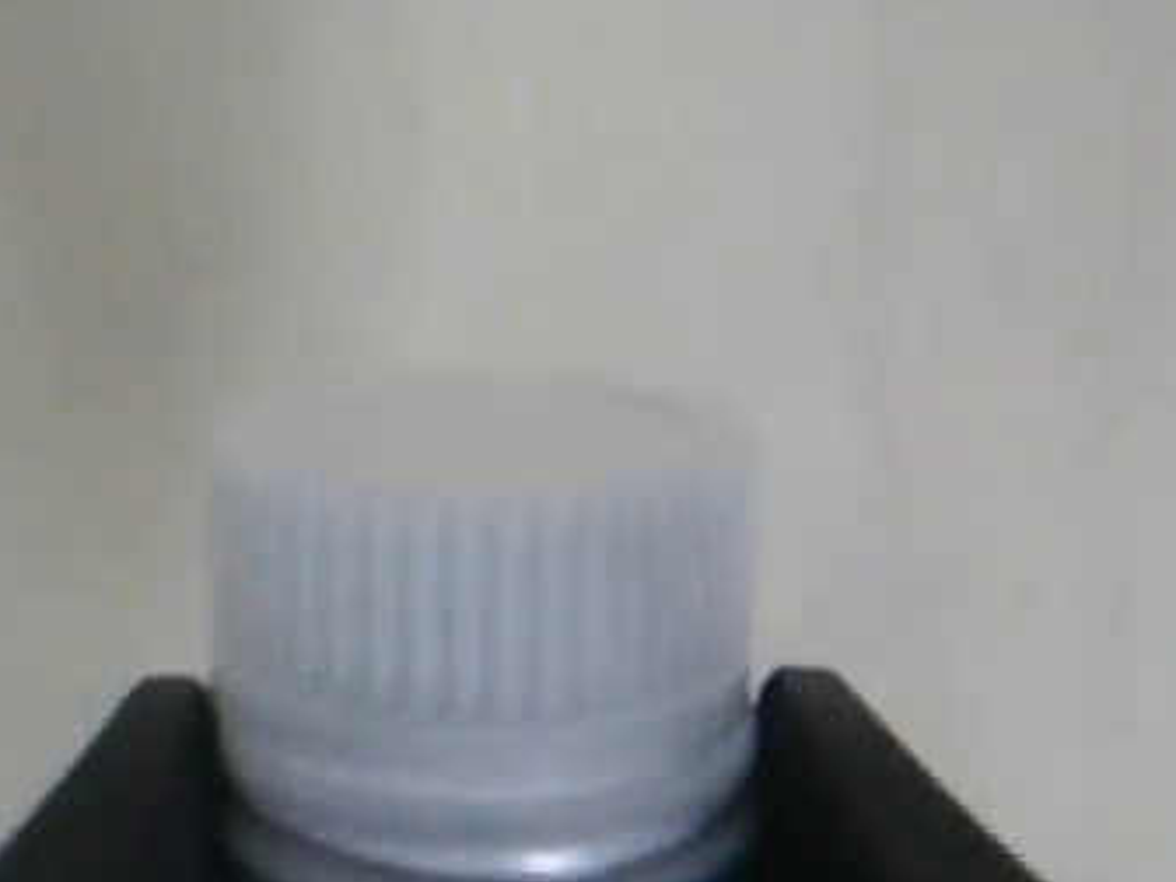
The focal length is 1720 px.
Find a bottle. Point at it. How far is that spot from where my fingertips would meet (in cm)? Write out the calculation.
Where the fingertips would meet: pixel (481, 799), depth ≈ 12.0 cm
Bottle: pixel (481, 572), depth ≈ 10.0 cm
Ahead = object depth - fingertip depth = 10.0 - 12.0 = -2.0 cm
Right of the fingertips ≈ 0.0 cm
Down from the fingertips ≈ -1.8 cm
Distance = sqrt(ahead^2 + right^2 + down^2) = sqrt((-2.0)^2 + 0.0^2 + (-1.8)^2) = 2.7 cm
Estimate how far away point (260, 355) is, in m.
0.155
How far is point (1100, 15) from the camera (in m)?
0.204
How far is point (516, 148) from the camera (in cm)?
16.5
